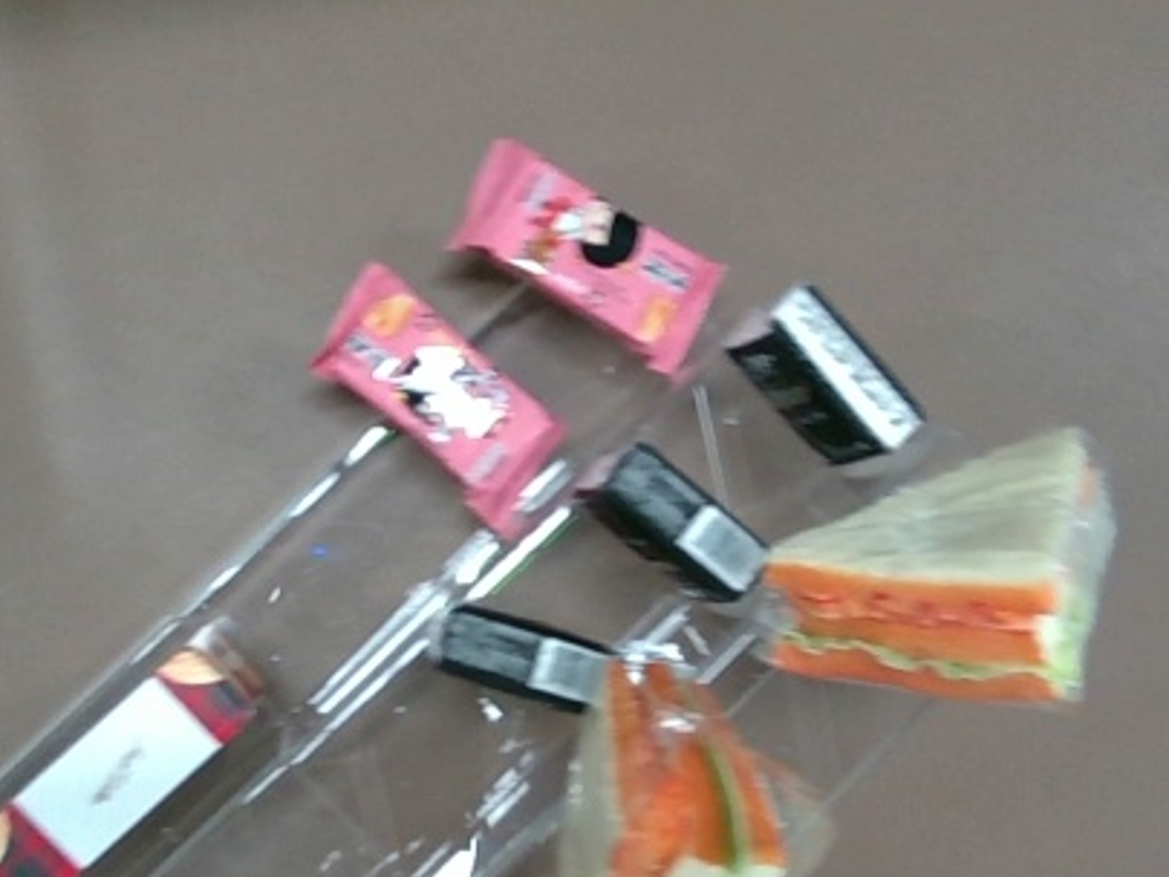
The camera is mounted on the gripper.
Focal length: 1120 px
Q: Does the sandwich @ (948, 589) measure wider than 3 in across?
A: Yes.
